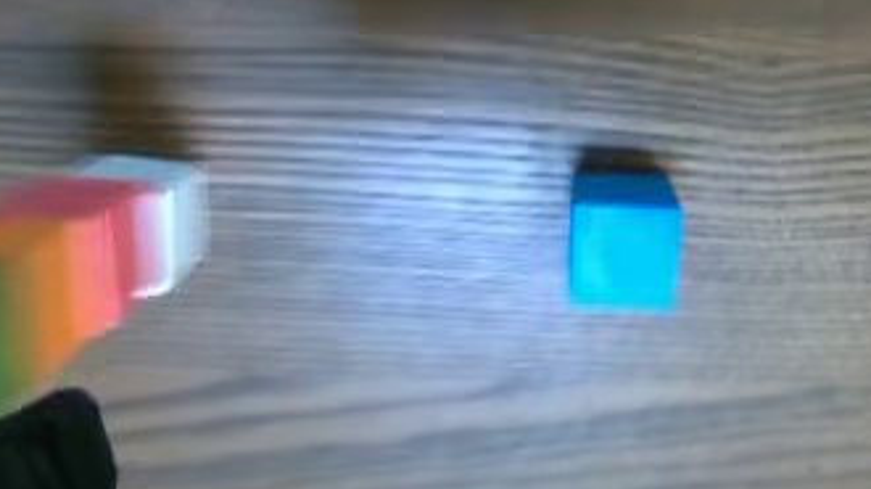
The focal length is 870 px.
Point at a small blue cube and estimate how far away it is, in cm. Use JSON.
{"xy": [624, 210], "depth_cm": 20.2}
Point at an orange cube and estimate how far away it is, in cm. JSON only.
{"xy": [27, 247], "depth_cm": 15.7}
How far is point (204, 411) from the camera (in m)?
0.249
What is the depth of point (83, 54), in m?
0.222
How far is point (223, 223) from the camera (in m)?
0.233
